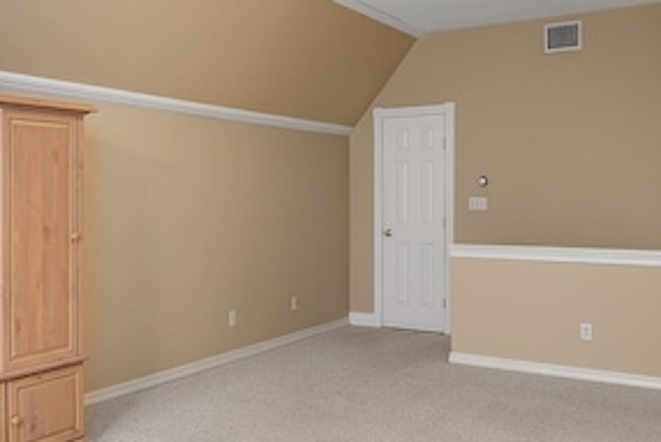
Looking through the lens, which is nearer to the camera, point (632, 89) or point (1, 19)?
point (1, 19)

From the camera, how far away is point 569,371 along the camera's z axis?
236 inches

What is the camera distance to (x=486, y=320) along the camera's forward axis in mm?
6242

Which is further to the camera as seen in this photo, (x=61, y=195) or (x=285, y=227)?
(x=285, y=227)

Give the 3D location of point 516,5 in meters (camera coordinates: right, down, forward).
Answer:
(1.48, -1.76, 6.50)

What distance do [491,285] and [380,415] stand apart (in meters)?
1.80

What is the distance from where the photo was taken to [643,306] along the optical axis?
5.74m

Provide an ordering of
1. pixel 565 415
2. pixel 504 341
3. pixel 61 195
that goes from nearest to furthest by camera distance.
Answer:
pixel 61 195, pixel 565 415, pixel 504 341

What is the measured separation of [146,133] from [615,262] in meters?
3.44

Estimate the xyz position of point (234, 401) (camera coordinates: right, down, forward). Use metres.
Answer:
(-0.64, 1.17, 5.01)

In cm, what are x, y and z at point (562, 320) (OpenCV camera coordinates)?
(166, 72, 599)

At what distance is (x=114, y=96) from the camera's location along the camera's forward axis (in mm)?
4908

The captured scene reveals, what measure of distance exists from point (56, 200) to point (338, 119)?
4.13 metres

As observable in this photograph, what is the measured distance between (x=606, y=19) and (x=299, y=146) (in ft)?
8.99

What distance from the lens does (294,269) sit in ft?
23.0

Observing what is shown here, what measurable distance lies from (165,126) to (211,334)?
167cm

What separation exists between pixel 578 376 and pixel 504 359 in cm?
53

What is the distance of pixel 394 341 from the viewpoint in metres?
7.11

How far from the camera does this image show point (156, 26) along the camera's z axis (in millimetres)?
4664

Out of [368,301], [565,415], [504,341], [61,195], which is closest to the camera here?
[61,195]

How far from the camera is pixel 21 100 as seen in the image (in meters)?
3.48

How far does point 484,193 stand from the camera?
7270 millimetres
